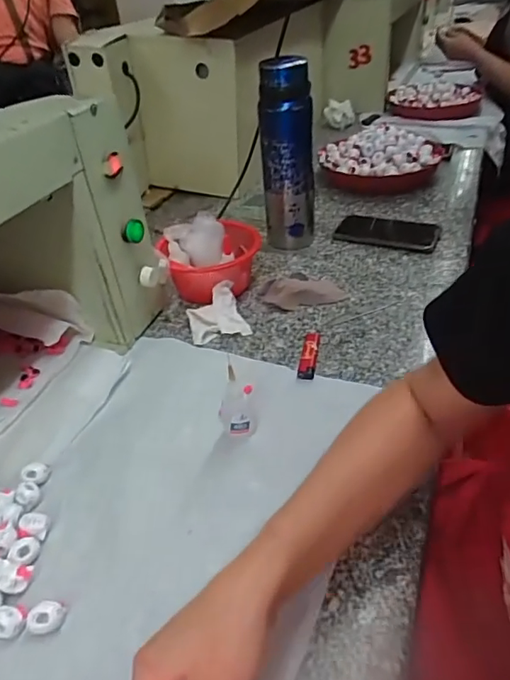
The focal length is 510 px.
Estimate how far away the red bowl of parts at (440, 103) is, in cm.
127.2
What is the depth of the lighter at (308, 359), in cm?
61.2
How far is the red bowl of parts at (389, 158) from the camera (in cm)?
101.0
